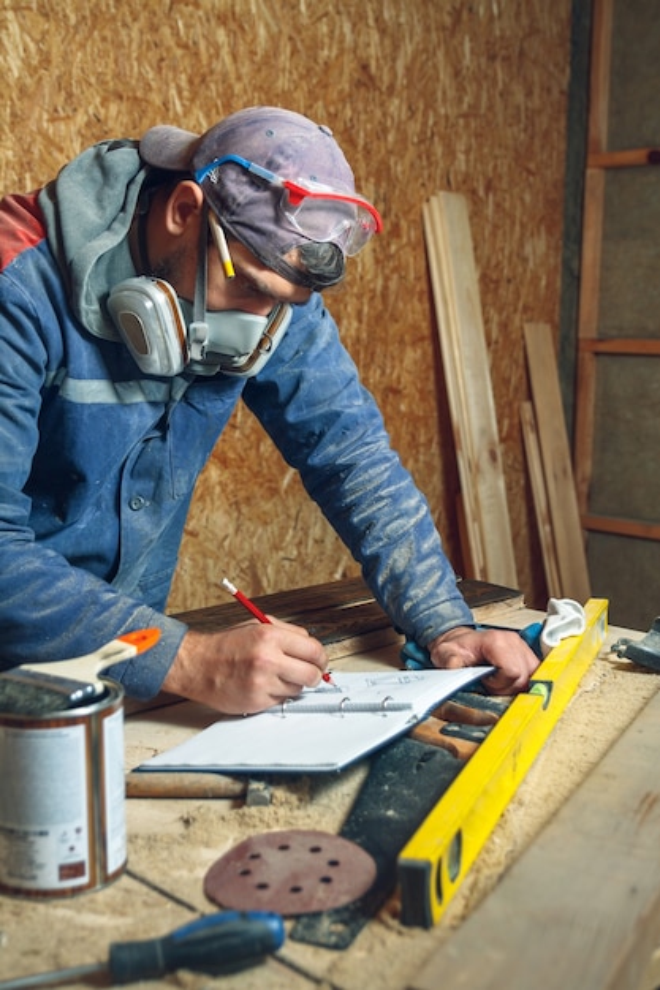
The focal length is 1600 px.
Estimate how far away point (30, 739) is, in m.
1.07
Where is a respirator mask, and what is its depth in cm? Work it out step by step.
Location: (192, 326)
Opposite edges: (108, 307), (277, 343)
Span in pixels = √((277 − 108)² + (343 − 307)²) = 173 px
True span ≈ 15.6 cm
Distance = focal length × true span ÷ span in pixels = 1600 × 15.6 ÷ 173 = 144.3 cm
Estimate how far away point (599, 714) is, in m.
1.40
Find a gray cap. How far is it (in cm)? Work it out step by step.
Location: (252, 192)
Opposite edges: (154, 127), (342, 255)
Span in pixels = √((342 − 154)² + (255 − 127)²) = 227 px
True span ≈ 19.9 cm
Distance = focal length × true span ÷ span in pixels = 1600 × 19.9 ÷ 227 = 140.3 cm
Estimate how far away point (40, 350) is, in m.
1.40
